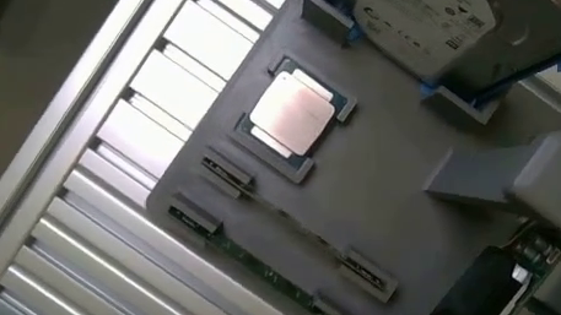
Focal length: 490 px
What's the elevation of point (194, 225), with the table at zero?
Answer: Its height is 1.2 in.
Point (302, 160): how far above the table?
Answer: It's 0.7 in up.
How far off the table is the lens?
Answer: It's 12.6 in up.
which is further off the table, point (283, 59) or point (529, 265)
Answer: Point (529, 265) is higher.
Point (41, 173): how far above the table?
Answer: Its height is 0.0 in.
